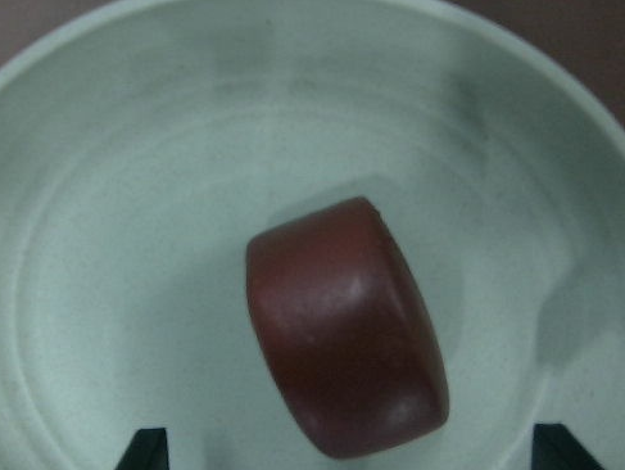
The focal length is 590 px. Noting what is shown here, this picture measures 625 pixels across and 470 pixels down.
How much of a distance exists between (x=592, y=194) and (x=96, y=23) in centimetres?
11.7

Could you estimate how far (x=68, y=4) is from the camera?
0.140 m

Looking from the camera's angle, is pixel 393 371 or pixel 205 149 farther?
pixel 205 149

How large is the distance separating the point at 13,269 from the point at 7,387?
37 millimetres

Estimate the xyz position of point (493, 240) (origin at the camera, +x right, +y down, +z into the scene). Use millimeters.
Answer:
(48, 1, 157)

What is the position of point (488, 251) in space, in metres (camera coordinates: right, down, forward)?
(0.047, 0.004, 0.159)

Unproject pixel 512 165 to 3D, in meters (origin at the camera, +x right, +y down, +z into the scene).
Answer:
(0.049, -0.017, 0.147)

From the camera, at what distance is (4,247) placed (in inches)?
5.99

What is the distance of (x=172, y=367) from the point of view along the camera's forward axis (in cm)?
17.0

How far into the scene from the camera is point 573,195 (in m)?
0.145

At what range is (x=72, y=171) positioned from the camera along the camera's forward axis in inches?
5.79

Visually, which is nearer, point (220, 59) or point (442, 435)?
point (220, 59)

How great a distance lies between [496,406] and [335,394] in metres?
0.070

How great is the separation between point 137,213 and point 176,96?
0.033 m

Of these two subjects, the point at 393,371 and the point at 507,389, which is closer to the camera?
the point at 393,371

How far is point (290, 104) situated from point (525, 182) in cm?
6.1

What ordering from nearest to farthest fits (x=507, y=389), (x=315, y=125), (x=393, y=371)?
1. (x=393, y=371)
2. (x=315, y=125)
3. (x=507, y=389)

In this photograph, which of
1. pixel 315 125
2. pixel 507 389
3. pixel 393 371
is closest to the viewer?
pixel 393 371

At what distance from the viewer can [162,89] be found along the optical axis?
0.455 ft

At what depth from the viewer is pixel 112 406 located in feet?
0.571

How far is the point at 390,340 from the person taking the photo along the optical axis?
124 millimetres

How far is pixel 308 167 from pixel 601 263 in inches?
3.06

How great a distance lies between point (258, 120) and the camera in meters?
0.146
